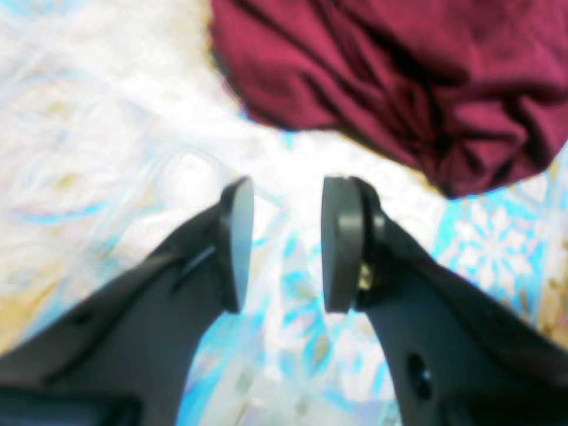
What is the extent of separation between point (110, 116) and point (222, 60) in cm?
7.8

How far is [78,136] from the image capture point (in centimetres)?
18.0

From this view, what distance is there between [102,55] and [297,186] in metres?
0.140

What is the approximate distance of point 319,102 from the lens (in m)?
0.207

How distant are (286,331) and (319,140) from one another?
12.2 cm

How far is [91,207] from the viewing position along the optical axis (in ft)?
0.563

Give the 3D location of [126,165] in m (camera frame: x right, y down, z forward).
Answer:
(-0.087, -0.026, 0.182)

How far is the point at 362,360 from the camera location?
0.596 ft

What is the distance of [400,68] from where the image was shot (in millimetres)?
205

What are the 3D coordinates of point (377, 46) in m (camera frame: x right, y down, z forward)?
(0.061, -0.107, 0.205)

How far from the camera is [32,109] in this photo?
178 mm

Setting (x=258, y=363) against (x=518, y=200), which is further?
(x=518, y=200)

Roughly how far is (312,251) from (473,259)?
0.116 meters

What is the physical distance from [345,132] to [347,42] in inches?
2.19

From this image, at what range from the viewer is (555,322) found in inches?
8.45

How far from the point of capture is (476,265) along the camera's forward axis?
21.4cm

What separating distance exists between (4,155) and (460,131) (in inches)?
10.15

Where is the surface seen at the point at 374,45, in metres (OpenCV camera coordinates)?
(0.059, -0.108, 0.204)

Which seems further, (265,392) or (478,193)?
(478,193)

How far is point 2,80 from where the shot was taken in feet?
0.588

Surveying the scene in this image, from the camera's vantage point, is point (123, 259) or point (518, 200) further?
point (518, 200)
